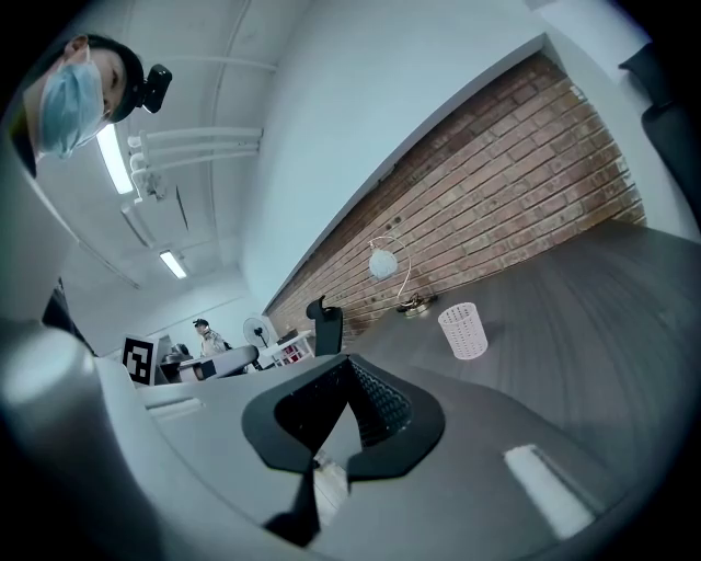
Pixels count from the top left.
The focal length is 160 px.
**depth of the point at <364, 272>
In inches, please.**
44.2 in

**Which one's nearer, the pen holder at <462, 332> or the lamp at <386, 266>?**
the pen holder

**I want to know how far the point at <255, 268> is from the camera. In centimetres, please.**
263.9 cm

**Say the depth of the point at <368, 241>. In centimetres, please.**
101.3 cm

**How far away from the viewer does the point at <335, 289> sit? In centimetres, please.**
142.1 cm

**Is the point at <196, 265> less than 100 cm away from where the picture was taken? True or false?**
false

